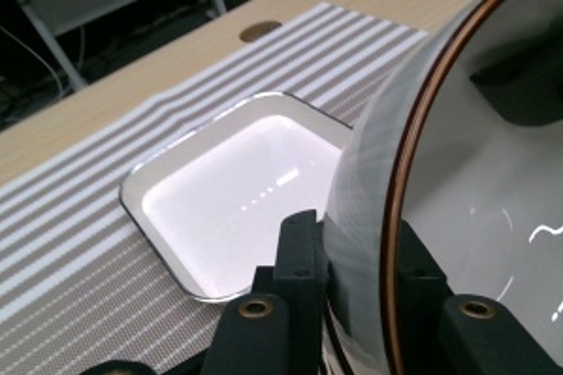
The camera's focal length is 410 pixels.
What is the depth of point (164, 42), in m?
2.008
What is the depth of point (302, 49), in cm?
40.7
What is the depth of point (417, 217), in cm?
12.4
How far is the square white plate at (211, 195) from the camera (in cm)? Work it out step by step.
True size ≈ 15.0 cm
Opposite edges: (159, 252), (337, 122)
Size in the image = √((337 − 159)² + (252 − 122)²) = 220 px
Distance = focal length × true size ÷ size in the image = 410 × 15.0 ÷ 220 = 28.0 cm
